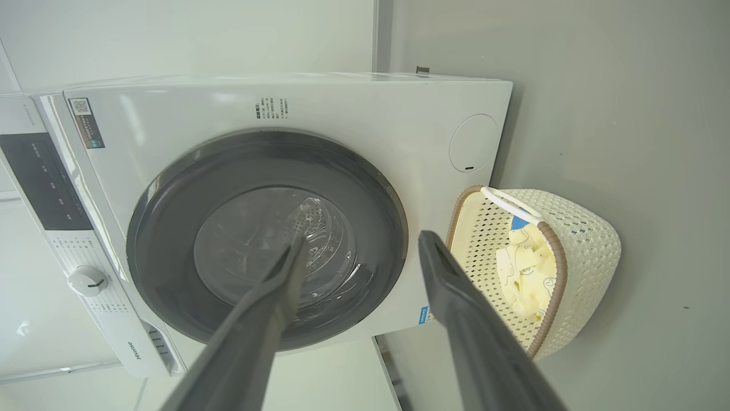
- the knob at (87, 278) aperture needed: 5.1 cm
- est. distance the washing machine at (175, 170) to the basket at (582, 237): 53.1 cm
